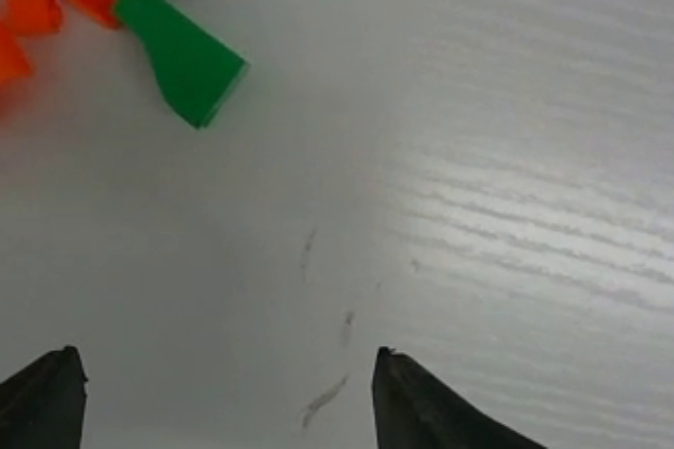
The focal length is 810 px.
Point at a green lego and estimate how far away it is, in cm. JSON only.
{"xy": [197, 70], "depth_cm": 18.5}
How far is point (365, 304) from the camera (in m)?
0.206
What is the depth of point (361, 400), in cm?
21.1
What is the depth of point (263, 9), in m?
0.194
